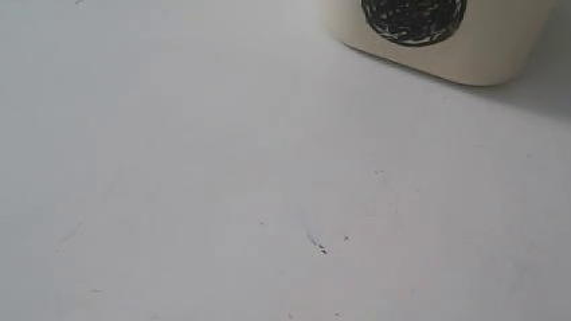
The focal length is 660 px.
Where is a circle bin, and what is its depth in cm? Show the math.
Position in the image: (442, 0)
Opposite edges: (323, 15), (547, 15)
Apparent span = 547 - 323 = 224 px
Real span ≈ 15.1 cm
Distance = focal length · real span / apparent span = 660 · 15.1 / 224 = 44.5 cm
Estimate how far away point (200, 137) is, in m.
0.37
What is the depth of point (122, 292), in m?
0.28
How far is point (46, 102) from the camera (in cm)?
36.0
